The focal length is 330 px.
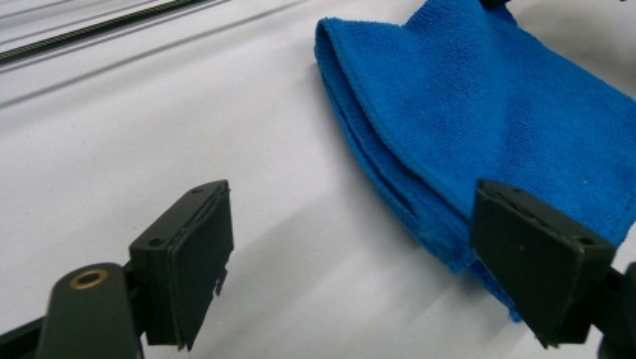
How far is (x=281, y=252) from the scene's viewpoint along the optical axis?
134mm

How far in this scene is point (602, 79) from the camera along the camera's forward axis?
0.721 ft

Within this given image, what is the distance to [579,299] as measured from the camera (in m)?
0.07

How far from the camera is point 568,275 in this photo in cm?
6.5

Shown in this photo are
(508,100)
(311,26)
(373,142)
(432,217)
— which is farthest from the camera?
(311,26)

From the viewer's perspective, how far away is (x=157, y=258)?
0.209 feet

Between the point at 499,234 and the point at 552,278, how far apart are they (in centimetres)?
1.8

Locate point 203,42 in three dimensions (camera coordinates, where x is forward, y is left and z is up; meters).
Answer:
(0.181, 0.064, 0.076)

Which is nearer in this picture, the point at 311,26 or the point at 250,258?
the point at 250,258

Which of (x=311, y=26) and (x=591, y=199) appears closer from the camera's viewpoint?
(x=591, y=199)

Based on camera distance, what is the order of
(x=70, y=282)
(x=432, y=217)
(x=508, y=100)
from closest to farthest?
1. (x=70, y=282)
2. (x=432, y=217)
3. (x=508, y=100)

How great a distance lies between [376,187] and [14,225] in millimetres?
144

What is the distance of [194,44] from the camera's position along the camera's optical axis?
7.05 inches

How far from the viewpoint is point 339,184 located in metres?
0.15

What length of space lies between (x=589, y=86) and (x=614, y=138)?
3.8 cm

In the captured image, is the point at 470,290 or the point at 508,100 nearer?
the point at 470,290

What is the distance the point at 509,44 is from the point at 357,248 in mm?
163

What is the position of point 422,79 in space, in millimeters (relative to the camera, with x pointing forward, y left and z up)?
(171, -54, 53)

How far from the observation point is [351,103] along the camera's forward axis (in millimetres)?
160

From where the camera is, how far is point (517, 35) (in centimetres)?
20.7

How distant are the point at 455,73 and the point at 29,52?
0.21 metres

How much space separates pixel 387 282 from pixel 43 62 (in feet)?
0.63

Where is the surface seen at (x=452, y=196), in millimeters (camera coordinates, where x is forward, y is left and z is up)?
(122, -50, -6)
